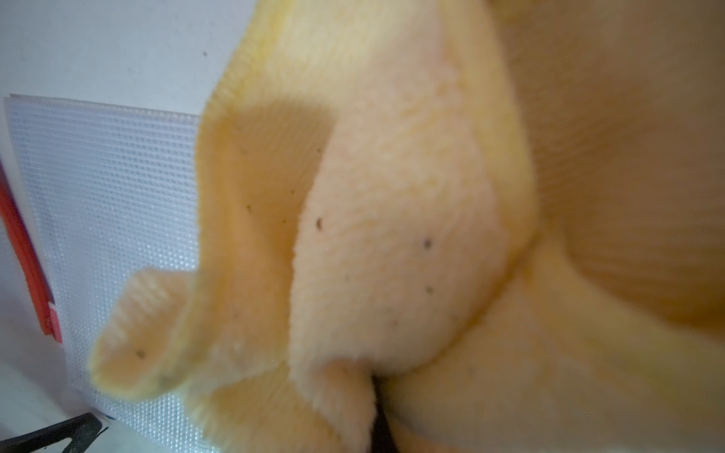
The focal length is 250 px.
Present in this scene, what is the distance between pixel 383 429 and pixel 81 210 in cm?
17.4

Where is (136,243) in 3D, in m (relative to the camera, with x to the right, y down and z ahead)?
(-0.107, 0.008, 0.125)

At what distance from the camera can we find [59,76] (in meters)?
0.113

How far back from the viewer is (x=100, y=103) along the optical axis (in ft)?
0.359

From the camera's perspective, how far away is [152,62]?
0.314ft

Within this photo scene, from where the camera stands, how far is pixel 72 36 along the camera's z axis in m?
0.105

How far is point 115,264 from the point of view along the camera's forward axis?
136 mm

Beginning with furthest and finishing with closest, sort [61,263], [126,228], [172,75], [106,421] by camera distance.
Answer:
[106,421]
[61,263]
[126,228]
[172,75]

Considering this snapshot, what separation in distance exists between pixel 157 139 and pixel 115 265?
7.7cm

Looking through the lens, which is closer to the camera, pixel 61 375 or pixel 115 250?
pixel 115 250

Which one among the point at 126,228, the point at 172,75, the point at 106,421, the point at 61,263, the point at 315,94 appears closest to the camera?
the point at 315,94

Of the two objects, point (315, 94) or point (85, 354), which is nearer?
point (315, 94)

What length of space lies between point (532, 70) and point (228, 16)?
9.1 centimetres

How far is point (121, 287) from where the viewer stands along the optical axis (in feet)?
0.456

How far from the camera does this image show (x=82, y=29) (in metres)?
0.103

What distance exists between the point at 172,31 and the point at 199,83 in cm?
1.9

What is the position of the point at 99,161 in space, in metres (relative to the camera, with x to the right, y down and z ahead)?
(-0.120, -0.029, 0.119)

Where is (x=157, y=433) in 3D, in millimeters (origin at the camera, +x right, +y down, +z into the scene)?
(-129, 127, 166)

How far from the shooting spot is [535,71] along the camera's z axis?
67 mm

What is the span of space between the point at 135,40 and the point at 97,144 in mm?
51

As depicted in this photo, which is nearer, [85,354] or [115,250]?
[115,250]

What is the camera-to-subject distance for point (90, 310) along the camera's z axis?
0.511 ft

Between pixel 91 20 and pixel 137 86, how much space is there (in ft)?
0.096
